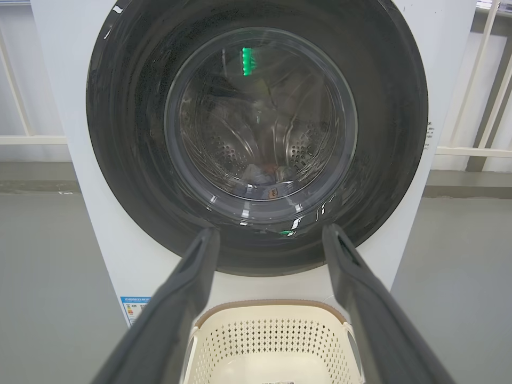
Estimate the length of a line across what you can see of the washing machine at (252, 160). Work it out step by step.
Actual size: about 56.4 cm
Endpoints: (72, 160), (430, 160)
Apparent size = 430 - 72 = 358 px
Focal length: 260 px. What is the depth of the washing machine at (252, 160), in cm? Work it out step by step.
Distance = focal length * actual size / apparent size = 260 * 56.4 / 358 = 41.0 cm
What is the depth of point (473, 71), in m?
1.154
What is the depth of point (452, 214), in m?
1.123
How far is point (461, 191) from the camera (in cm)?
127.1
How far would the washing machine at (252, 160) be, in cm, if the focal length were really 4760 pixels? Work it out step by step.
Distance = focal length * actual size / apparent size = 4760 * 56.4 / 358 = 749.9 cm
